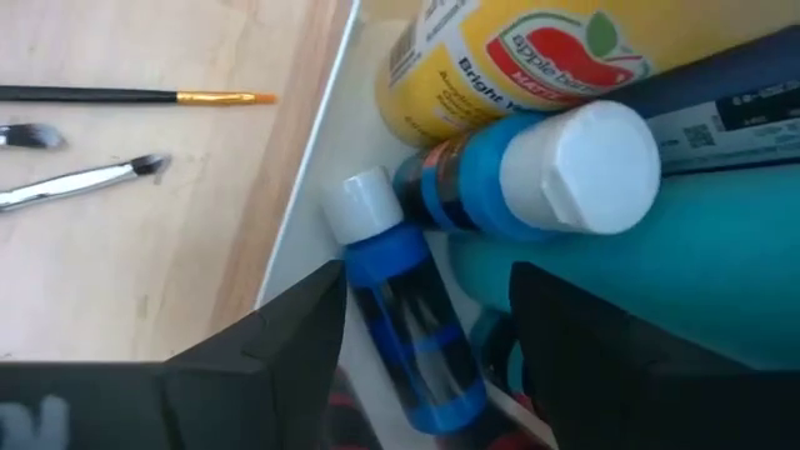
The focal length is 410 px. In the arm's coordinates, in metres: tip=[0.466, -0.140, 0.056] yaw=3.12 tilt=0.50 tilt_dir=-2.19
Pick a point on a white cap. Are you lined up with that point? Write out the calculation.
White cap: at (581, 164)
Going straight down, the gripper lands at: (403, 286)
Error right in the picture ≈ 0.014 m
Error up in the picture ≈ 0.029 m
Picture right, in the arm's axes = (cos(yaw), sin(yaw)) = (cos(3.12), sin(3.12)) = (-1.000, 0.022)
Picture up, in the arm's axes = (-sin(yaw), cos(yaw)) = (-0.022, -1.000)
Move = error right · picture right + error up · picture up = 0.014 · (-1.000, 0.022) + 0.029 · (-0.022, -1.000) = (-0.015, -0.029) m
Goal = tip + move = (0.466, -0.140) + (-0.015, -0.029) = (0.451, -0.169) m
Distance to move = √((-0.015)² + (-0.029)²) = 0.033 m
Lined up (within 0.02 m)? 0.033 ≥ 0.02, so no
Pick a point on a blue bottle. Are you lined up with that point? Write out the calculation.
Blue bottle: at (420, 341)
Going straight down, the gripper lands at: (403, 286)
Error right in the picture ≈ 0.006 m
Error up in the picture ≈ -0.019 m
Picture right, in the arm's axes = (cos(yaw), sin(yaw)) = (cos(3.12), sin(3.12)) = (-1.000, 0.022)
Picture up, in the arm's axes = (-sin(yaw), cos(yaw)) = (-0.022, -1.000)
Move = error right · picture right + error up · picture up = 0.006 · (-1.000, 0.022) + (-0.019) · (-0.022, -1.000) = (-0.006, 0.019) m
Goal = tip + move = (0.466, -0.140) + (-0.006, 0.019) = (0.460, -0.121) m
Distance to move = √((-0.006)² + 0.019²) = 0.01992 m
Lined up (within 0.02 m)? 0.01992 < 0.02, so yes
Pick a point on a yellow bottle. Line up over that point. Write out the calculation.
Yellow bottle: at (493, 58)
Going straight down, the gripper lands at: (403, 286)
Error right in the picture ≈ 0.005 m
Error up in the picture ≈ 0.056 m
Picture right, in the arm's axes = (cos(yaw), sin(yaw)) = (cos(3.12), sin(3.12)) = (-1.000, 0.022)
Picture up, in the arm's axes = (-sin(yaw), cos(yaw)) = (-0.022, -1.000)
Move = error right · picture right + error up · picture up = 0.005 · (-1.000, 0.022) + 0.056 · (-0.022, -1.000) = (-0.006, -0.056) m
Goal = tip + move = (0.466, -0.140) + (-0.006, -0.056) = (0.460, -0.196) m
Distance to move = √((-0.006)² + (-0.056)²) = 0.056 m
Lined up already (within 0.02 m)? 0.056 ≥ 0.02, so no
